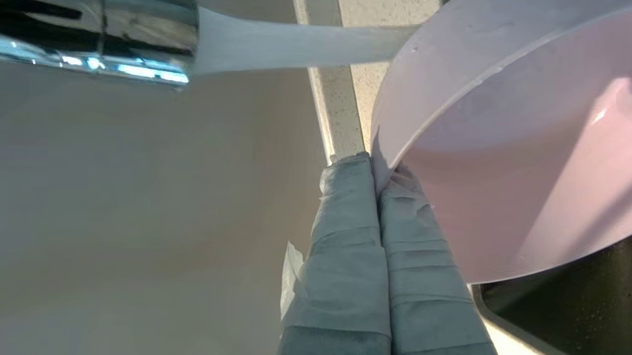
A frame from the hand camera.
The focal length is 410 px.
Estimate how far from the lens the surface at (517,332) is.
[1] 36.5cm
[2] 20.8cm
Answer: 1
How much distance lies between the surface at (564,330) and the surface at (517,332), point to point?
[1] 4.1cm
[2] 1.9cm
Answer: 1
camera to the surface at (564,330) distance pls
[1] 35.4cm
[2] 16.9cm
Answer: 1
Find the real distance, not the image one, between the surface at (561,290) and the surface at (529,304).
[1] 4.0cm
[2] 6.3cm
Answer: 1
